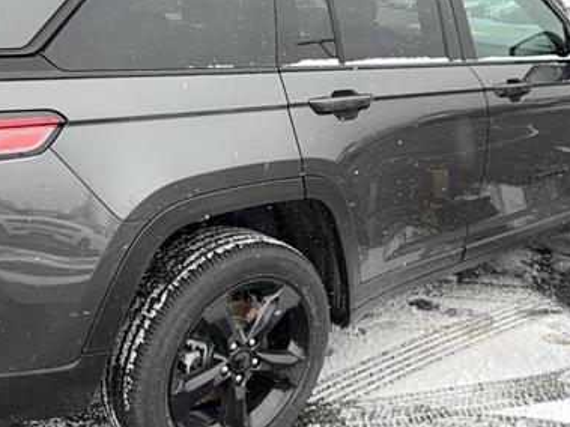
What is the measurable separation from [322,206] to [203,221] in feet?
1.35

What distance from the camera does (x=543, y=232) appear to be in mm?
3408

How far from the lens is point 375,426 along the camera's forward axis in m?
2.53

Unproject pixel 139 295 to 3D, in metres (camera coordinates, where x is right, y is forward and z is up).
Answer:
(-0.42, 2.02, -0.24)

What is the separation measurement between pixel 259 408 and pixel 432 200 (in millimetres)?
1027

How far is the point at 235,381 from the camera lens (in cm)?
223

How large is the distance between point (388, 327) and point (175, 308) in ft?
5.02

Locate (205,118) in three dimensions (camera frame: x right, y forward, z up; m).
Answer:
(-0.23, 1.96, 0.27)

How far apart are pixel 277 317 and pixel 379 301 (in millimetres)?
591

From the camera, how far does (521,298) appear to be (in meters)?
3.60

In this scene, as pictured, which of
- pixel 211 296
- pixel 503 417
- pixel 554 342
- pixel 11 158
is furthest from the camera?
pixel 554 342

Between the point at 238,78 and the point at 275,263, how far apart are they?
1.90 feet

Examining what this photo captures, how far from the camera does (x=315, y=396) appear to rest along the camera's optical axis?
271cm

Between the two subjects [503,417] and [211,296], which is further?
[503,417]

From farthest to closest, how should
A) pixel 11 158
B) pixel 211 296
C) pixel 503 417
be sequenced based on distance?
pixel 503 417
pixel 211 296
pixel 11 158

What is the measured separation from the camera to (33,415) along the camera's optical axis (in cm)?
194

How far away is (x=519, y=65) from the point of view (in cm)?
303

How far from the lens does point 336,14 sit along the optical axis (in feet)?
7.82

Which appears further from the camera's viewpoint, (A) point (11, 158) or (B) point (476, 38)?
(B) point (476, 38)

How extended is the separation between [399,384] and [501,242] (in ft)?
2.81

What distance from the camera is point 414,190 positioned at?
260cm

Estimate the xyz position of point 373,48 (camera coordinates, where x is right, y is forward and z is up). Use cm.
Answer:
(32, 249, 60)

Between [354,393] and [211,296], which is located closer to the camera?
[211,296]
